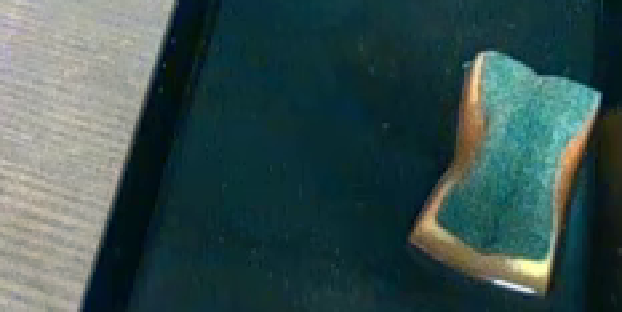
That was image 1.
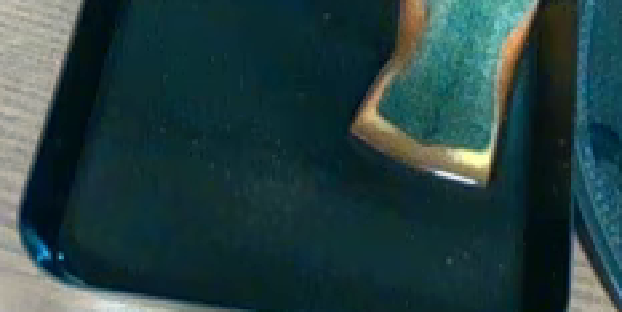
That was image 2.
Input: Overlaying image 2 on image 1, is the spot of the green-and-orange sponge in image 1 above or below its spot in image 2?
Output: below
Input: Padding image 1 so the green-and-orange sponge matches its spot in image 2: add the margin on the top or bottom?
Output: bottom
